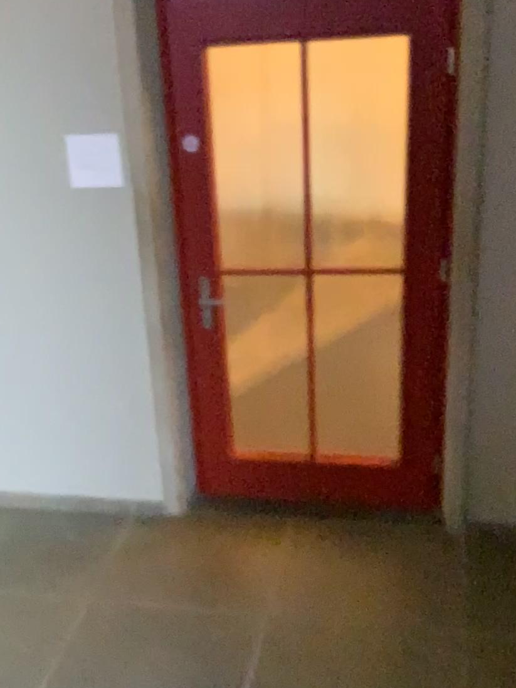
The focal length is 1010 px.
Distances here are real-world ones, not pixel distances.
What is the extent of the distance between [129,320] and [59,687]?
1492 mm

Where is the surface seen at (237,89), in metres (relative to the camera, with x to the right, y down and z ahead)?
(-0.08, -0.95, 3.89)

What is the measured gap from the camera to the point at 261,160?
3.98m

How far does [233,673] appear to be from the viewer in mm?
3572

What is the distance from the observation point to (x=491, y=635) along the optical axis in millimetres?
3725

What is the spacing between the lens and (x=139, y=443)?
443 centimetres

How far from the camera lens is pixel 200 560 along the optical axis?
13.9ft

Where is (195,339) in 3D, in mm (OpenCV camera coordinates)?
(-267, -18, 4332)

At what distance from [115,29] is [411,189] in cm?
125

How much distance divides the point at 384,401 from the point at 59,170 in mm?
1623

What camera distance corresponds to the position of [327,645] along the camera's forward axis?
3701mm

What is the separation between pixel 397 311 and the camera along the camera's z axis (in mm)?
4116

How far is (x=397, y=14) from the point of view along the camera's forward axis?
3.71m

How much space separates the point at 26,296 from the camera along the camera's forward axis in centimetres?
424

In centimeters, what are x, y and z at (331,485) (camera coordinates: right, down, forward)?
(33, 63, 449)
